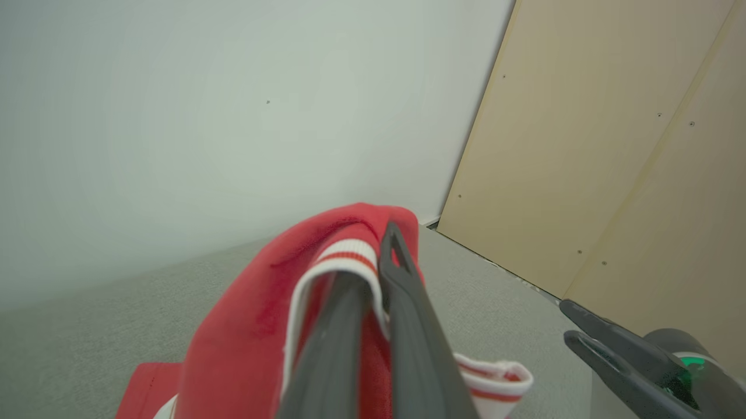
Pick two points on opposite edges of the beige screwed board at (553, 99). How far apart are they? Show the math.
True size ~ 51.0 cm
Edges: (495, 67), (650, 152)
Apparent size = sqrt((650 - 495)**2 + (152 - 67)**2) = 177 px
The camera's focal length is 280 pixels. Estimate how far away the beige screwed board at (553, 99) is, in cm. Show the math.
Distance = focal length * true size / apparent size = 280 * 51.0 / 177 = 80.7 cm
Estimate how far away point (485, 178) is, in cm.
102.3
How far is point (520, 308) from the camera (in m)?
0.485
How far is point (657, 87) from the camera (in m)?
0.695
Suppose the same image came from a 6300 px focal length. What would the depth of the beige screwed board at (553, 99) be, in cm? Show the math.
Distance = focal length * true size / apparent size = 6300 * 51.0 / 177 = 1815.3 cm
